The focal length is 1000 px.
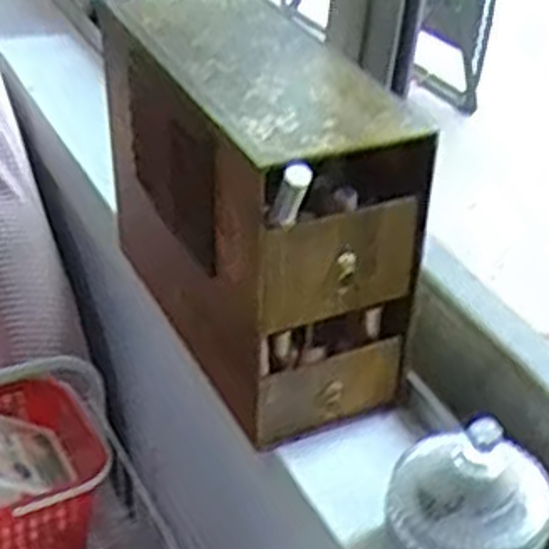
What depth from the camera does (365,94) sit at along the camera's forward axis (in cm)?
67.1

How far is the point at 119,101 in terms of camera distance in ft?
2.539

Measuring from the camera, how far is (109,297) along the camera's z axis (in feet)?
3.013

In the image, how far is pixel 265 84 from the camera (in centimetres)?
67.8

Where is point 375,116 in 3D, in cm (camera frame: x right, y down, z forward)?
(6.5, -10.1, 64.4)

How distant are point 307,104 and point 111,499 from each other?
0.388 meters

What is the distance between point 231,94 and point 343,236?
11.6 centimetres

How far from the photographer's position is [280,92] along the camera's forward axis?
66.9cm

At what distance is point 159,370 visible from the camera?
2.845 feet

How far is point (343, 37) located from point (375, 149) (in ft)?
0.675

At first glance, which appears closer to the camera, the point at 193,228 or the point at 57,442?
the point at 193,228

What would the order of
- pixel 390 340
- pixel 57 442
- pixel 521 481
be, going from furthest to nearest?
pixel 57 442 > pixel 390 340 > pixel 521 481

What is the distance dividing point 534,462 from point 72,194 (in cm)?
51.7

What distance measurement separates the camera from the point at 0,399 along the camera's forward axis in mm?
867

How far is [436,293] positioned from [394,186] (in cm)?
12.8

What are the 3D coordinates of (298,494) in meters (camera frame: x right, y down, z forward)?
(0.018, 0.161, 0.722)

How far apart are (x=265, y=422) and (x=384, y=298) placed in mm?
121

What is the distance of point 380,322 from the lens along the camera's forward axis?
0.720m

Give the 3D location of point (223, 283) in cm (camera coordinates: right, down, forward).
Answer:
(-3.6, 0.7, 70.3)

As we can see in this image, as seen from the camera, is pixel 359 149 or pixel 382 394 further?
pixel 382 394

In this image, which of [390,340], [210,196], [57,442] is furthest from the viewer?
[57,442]

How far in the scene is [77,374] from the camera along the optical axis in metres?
0.885

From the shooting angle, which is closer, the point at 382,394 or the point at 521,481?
the point at 521,481
